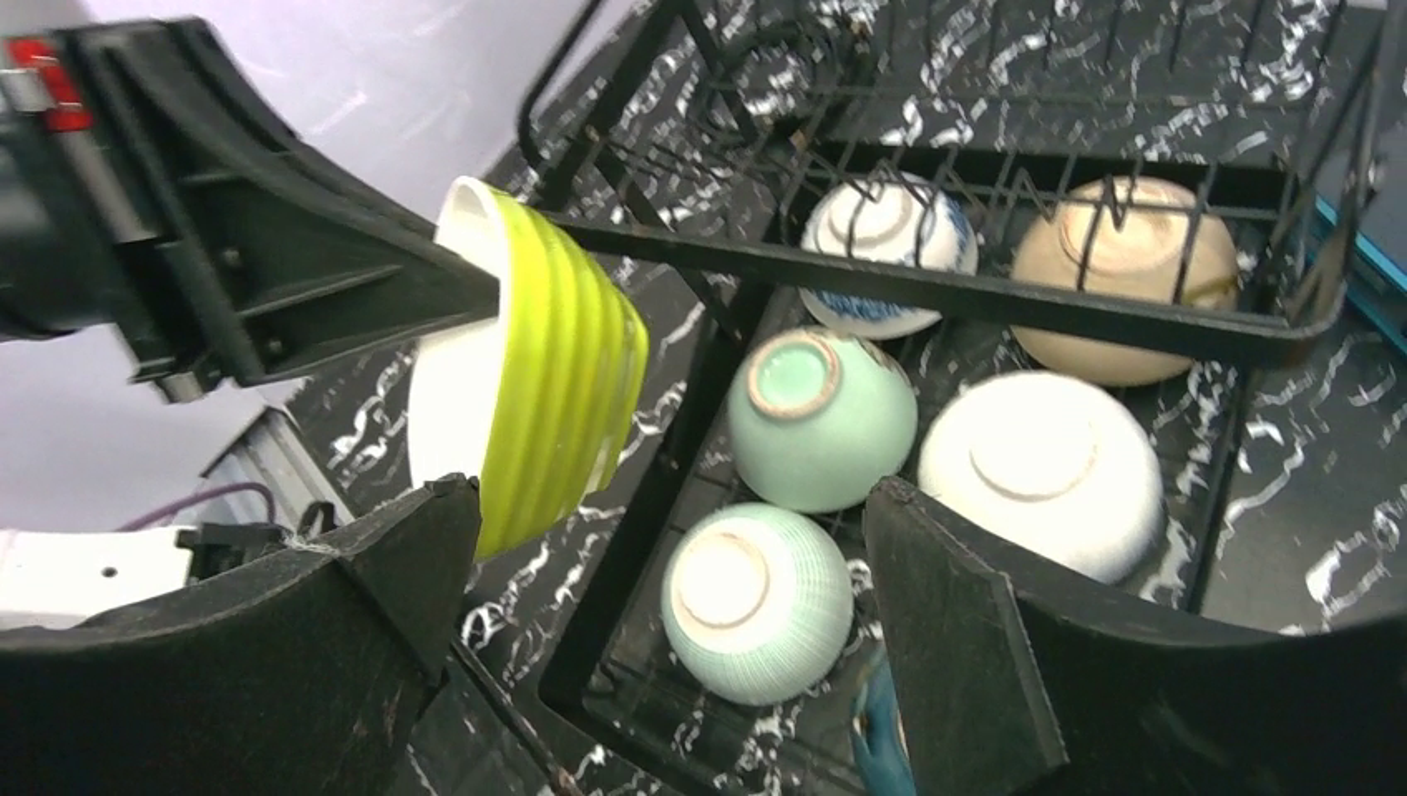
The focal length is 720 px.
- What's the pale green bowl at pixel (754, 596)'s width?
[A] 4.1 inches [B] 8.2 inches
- [A]
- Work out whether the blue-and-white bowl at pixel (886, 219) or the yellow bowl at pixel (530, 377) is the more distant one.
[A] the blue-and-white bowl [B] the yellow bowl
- [A]
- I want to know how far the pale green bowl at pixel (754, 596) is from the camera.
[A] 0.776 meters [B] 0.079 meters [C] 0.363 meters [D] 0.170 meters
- [C]
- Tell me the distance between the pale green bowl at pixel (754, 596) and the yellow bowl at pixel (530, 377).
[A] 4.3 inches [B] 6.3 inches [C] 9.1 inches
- [C]
